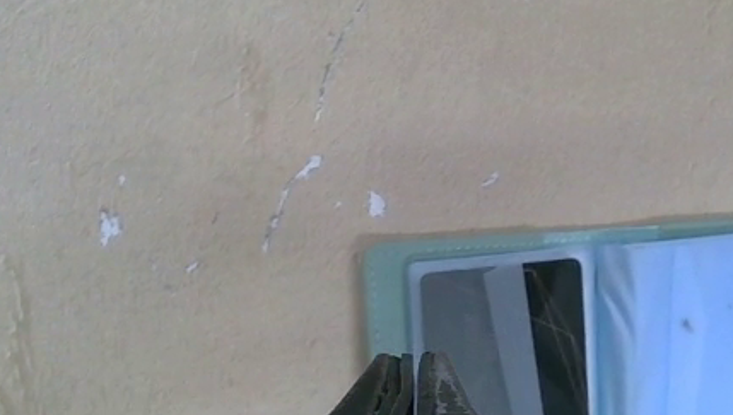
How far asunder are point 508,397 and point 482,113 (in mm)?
86

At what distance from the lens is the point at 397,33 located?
0.216 m

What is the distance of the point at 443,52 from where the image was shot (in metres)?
0.220

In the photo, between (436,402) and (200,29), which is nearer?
(436,402)

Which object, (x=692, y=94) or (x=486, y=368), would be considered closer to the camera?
(x=486, y=368)

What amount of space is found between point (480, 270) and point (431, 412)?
0.372 ft

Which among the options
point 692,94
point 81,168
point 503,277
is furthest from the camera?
point 692,94

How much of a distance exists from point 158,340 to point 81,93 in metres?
0.066

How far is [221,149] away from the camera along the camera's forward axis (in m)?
0.204

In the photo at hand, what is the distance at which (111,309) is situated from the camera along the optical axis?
0.196 meters

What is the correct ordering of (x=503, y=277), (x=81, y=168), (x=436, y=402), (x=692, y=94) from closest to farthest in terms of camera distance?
(x=436, y=402) → (x=81, y=168) → (x=503, y=277) → (x=692, y=94)

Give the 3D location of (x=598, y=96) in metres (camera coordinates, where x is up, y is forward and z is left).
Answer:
(0.036, 0.233, -0.076)

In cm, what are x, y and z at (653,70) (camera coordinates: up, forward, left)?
(4.6, 23.8, -9.6)

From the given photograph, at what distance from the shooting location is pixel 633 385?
0.224m

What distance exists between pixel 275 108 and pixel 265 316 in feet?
0.188

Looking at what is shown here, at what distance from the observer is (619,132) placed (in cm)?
23.5

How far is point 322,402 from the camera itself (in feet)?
0.686

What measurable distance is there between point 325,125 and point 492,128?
51 mm

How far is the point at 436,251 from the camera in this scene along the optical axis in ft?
0.701

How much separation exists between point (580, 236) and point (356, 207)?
73 mm

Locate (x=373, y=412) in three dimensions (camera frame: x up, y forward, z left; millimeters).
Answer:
(-29, 105, -1)

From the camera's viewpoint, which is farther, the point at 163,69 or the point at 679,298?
the point at 679,298

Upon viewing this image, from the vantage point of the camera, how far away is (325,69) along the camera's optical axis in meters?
0.211
